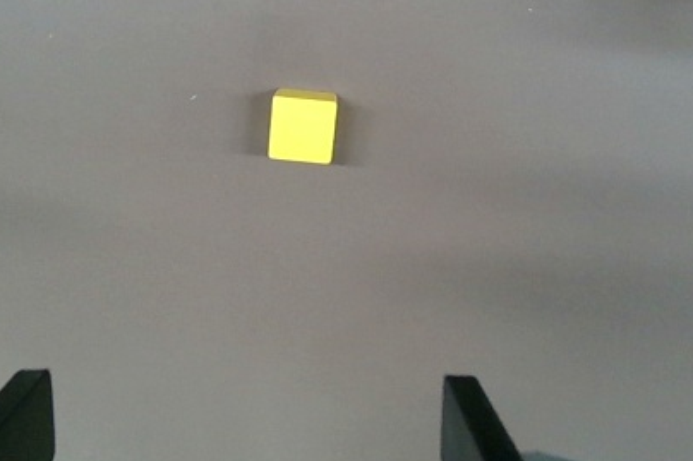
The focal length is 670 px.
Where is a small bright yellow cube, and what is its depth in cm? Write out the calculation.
Pixel: (302, 113)
Endpoints: (299, 162), (306, 92)
Span in the image = √((306 - 299)² + (162 - 92)²) = 70 px
Physical span ≈ 5.5 cm
Depth = focal length · physical span / span in the image = 670 · 5.5 / 70 = 52.6 cm
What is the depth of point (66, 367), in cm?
62.8
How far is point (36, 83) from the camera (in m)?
0.567
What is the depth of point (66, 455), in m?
0.651
